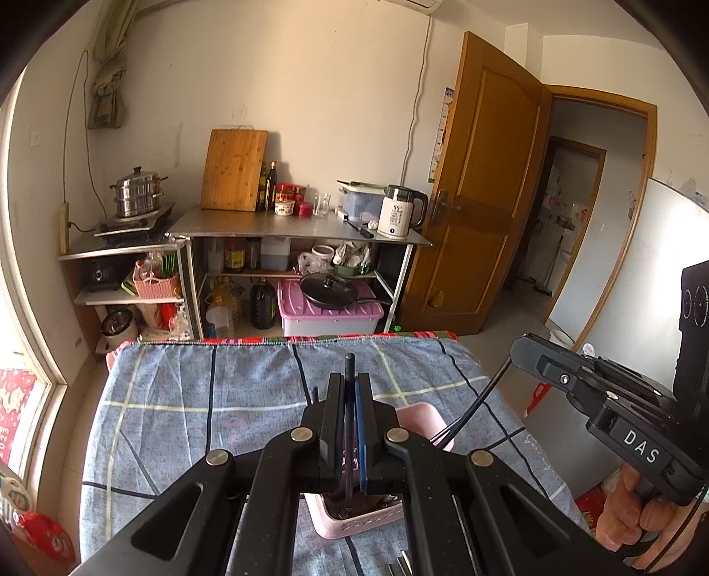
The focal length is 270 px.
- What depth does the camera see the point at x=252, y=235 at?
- 1.02 m
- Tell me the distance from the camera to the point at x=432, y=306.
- 1.69 m
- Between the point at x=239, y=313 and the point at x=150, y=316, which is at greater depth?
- the point at x=239, y=313
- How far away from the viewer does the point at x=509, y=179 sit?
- 1.29 m
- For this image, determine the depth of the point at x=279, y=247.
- 1.40 m
